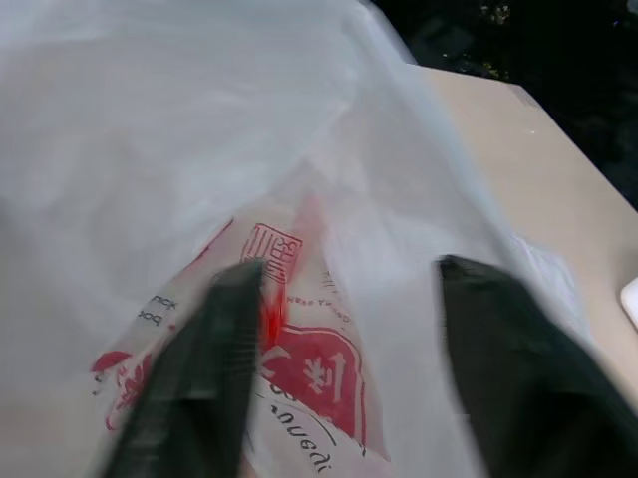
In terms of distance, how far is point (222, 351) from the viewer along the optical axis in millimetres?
65

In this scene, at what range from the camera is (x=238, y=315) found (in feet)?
0.237

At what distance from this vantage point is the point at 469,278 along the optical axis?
3.32 inches

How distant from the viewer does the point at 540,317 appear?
2.80 inches
